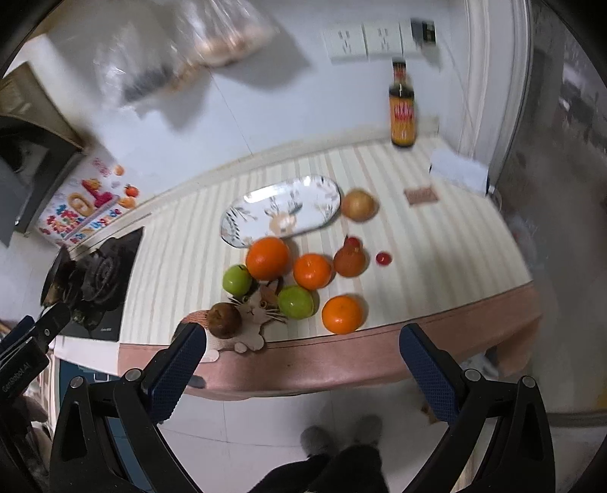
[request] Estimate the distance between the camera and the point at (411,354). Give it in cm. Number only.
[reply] 9.4
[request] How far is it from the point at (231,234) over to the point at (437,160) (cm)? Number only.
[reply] 52.2
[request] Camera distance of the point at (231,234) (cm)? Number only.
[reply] 51.7
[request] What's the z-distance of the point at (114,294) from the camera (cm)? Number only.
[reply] 56.4
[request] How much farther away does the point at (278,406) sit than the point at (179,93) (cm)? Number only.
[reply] 59.4
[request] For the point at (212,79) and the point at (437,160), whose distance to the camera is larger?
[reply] point at (437,160)
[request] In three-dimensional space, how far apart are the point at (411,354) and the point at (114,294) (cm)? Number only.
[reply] 80.7
